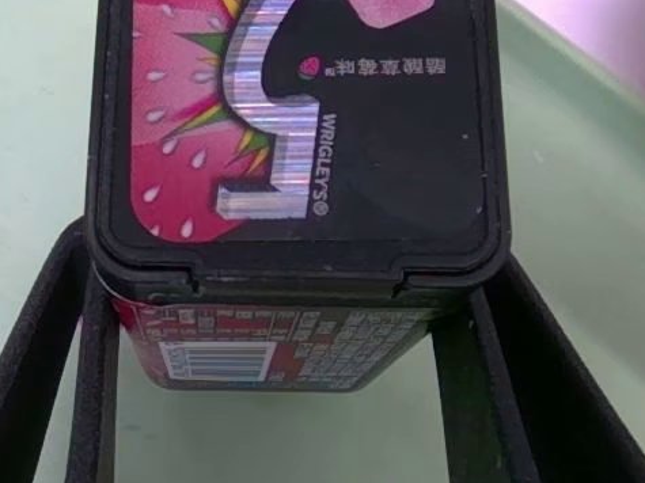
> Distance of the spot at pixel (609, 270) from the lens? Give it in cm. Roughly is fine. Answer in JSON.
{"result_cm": 20}
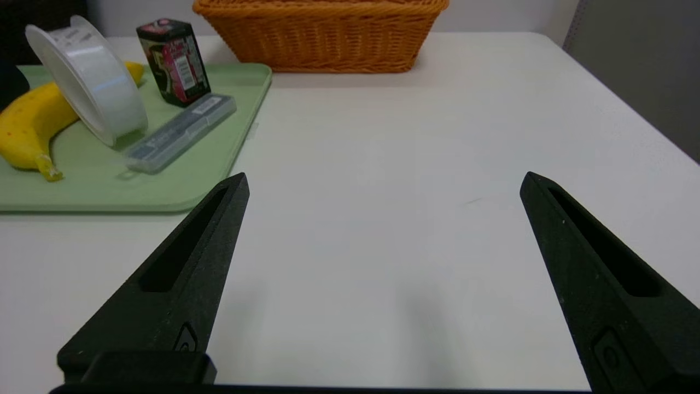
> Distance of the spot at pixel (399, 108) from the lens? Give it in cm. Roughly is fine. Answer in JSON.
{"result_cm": 38}
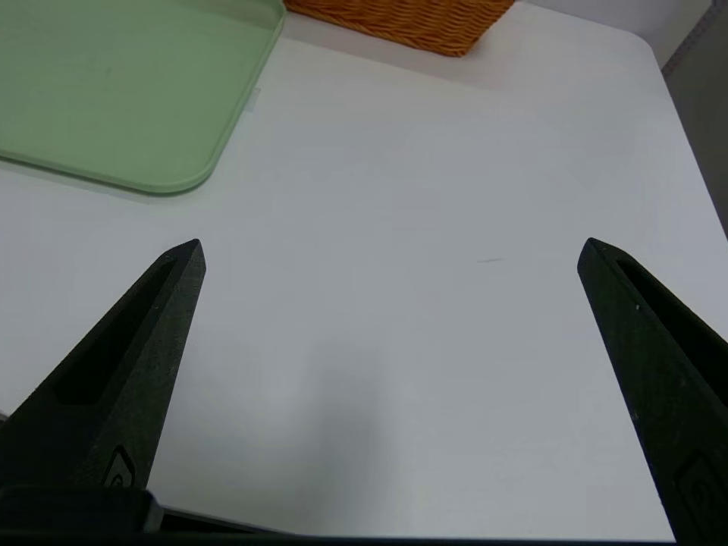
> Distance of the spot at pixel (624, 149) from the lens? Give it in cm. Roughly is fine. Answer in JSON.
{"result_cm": 45}
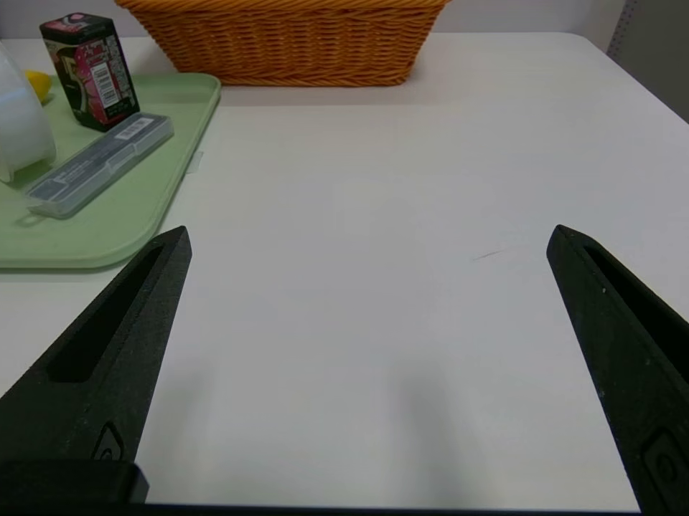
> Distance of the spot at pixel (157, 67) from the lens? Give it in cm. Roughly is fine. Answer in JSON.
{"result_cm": 48}
